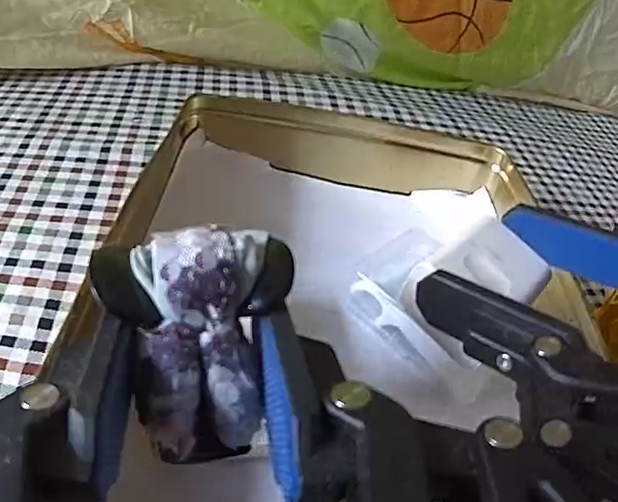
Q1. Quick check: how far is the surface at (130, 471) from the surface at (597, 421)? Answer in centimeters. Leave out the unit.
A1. 13.6

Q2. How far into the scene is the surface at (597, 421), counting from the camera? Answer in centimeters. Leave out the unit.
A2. 10.1

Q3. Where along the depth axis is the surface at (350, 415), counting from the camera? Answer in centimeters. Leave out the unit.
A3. 8.0

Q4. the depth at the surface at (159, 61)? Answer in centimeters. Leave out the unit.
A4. 40.0

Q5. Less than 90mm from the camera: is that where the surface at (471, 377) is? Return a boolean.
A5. false

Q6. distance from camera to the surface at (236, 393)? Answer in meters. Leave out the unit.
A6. 0.100

